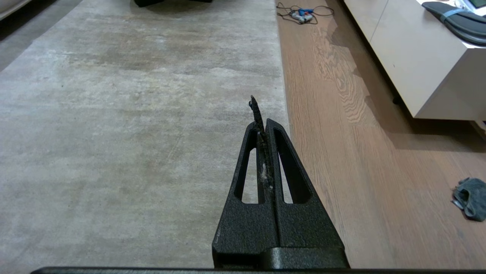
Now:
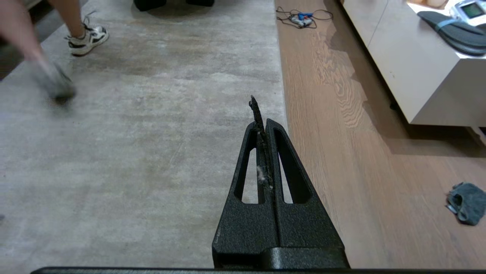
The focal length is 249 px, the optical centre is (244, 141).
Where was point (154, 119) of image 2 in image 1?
[152, 114]
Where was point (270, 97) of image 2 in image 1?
[271, 92]
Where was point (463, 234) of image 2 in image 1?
[470, 230]
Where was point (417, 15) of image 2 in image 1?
[422, 6]
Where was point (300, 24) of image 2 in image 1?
[301, 20]
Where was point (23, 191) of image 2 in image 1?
[16, 186]
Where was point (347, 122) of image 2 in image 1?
[350, 117]
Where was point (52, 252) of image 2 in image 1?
[45, 248]
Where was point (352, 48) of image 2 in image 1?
[353, 43]
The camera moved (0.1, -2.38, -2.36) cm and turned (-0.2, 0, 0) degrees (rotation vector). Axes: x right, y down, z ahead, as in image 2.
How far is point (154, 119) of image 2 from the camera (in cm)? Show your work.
Match in image 1: (152, 114)
Lens distortion: small
Corrected for the turn = (152, 114) rotated by (0.2, 0, 0) degrees = (152, 113)
Parallax in y = 113 - 119 = -6 px, too small to triangulate
Depth by eye: about 106.4 cm
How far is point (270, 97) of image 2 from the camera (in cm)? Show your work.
Match in image 1: (271, 92)
Lens distortion: small
Corrected for the turn = (271, 92) rotated by (0.2, 0, 0) degrees = (271, 91)
Parallax in y = 91 - 97 = -6 px, too small to triangulate
Depth by eye: about 119.2 cm
